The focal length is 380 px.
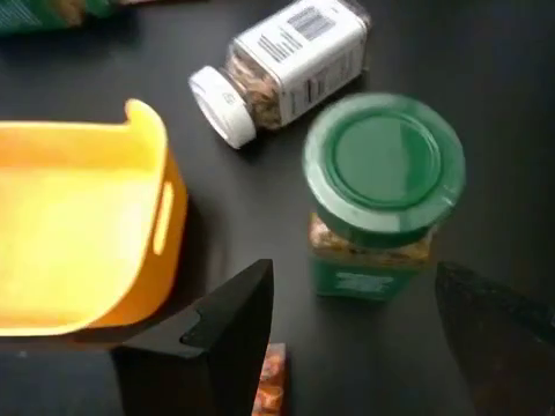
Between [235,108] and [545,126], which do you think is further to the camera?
[545,126]

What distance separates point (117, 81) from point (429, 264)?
233 millimetres

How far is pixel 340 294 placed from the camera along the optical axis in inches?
7.00

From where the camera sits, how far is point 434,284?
0.622ft

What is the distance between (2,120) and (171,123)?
11.3cm

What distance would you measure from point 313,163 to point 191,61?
0.197m

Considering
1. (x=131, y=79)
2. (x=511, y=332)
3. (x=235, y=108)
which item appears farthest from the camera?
(x=131, y=79)

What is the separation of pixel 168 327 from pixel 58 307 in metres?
0.165

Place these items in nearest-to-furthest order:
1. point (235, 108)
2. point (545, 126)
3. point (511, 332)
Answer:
point (511, 332) < point (235, 108) < point (545, 126)

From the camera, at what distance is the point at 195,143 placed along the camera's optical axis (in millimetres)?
239

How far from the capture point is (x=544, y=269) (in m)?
0.186

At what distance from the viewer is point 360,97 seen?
110mm

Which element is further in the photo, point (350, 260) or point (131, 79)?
point (131, 79)

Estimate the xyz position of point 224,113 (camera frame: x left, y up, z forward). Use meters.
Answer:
(0.027, 0.049, 0.197)

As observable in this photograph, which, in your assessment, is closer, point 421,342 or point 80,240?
point 421,342

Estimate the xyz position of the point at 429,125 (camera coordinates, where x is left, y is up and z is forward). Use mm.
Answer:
(-43, 23, 103)

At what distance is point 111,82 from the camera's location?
0.868 ft

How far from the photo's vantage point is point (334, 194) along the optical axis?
0.323ft

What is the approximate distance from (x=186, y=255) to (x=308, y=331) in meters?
0.078

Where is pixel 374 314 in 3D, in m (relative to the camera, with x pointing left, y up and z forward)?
(-0.050, -0.055, 0.187)

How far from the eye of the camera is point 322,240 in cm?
11.9

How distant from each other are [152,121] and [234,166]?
65 mm

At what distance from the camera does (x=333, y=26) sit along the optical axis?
0.685 feet
